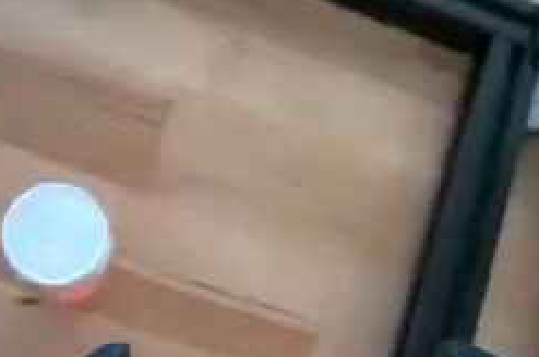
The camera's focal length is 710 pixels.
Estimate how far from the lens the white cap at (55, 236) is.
Maybe 18.0 centimetres.
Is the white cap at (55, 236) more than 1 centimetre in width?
Yes.
